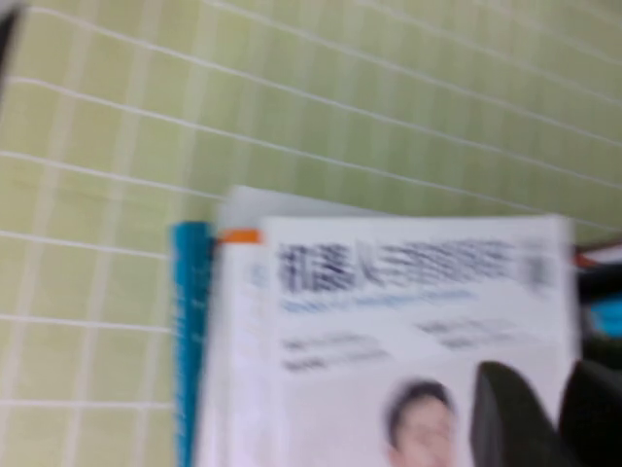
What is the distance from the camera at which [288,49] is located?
423 mm

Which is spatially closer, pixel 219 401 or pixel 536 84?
pixel 219 401

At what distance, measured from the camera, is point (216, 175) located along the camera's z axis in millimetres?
387

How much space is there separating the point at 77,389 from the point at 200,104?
19.2cm

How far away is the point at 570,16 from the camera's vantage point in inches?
22.10

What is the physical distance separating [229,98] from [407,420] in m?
0.234

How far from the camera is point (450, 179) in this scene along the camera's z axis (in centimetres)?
47.0

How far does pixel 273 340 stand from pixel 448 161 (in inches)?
9.83

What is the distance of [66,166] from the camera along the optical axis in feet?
1.143

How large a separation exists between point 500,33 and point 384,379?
1.151 ft

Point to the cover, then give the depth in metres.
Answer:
[389,321], 0.324 metres

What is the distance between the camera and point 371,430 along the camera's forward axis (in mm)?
310

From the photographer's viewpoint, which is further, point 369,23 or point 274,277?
point 369,23

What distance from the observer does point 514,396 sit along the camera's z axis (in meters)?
0.097

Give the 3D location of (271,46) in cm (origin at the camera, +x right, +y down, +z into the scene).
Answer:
(-2.3, -13.7, 41.7)

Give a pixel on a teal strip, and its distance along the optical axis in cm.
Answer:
(190, 332), 34.7 cm

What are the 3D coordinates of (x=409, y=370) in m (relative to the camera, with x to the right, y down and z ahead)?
(0.059, 0.072, 0.325)

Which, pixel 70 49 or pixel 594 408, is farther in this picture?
pixel 70 49

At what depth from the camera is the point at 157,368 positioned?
0.355 metres
